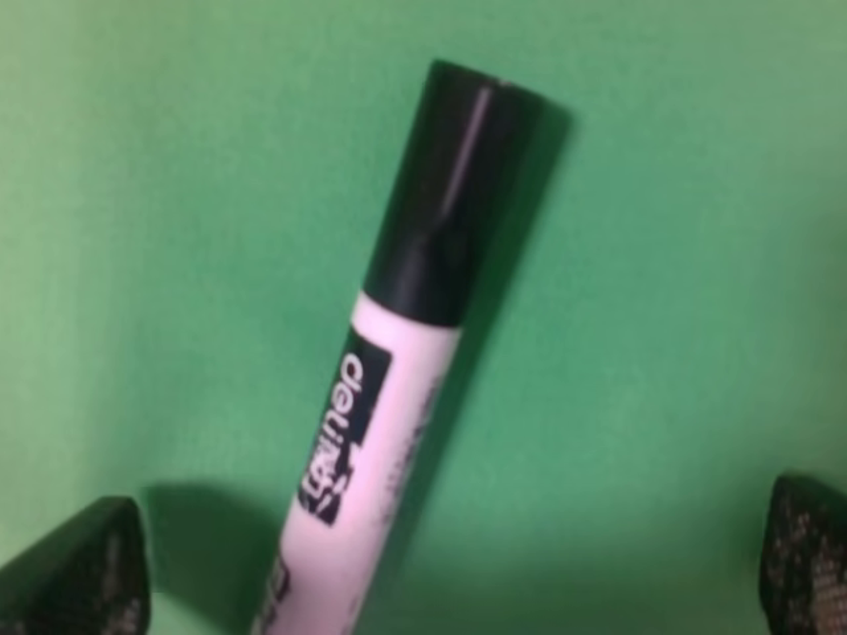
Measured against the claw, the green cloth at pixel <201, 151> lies left.
